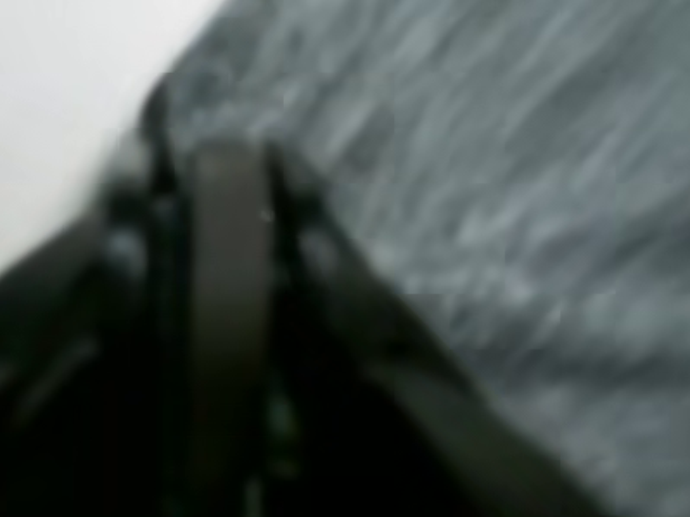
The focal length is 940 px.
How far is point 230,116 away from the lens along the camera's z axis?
13.9 cm

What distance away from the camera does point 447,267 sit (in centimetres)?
14.7

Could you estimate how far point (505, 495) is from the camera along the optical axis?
0.227 ft

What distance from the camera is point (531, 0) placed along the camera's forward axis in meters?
0.157

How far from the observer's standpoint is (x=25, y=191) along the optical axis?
0.424ft

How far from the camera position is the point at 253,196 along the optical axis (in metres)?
0.105

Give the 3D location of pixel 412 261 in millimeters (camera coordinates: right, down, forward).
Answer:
(9, 1, 146)

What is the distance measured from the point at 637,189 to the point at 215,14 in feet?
0.237

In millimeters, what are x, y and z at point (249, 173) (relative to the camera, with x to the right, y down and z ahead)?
(-11, -10, 107)

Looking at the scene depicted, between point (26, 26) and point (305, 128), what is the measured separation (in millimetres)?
44

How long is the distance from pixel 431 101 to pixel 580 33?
0.092ft

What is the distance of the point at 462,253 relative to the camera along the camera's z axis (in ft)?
0.487

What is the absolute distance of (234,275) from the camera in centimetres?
10.0

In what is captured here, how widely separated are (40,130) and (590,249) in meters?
0.087

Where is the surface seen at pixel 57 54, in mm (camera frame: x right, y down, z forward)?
(-42, -30, 133)

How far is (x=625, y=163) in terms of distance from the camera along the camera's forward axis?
158 mm
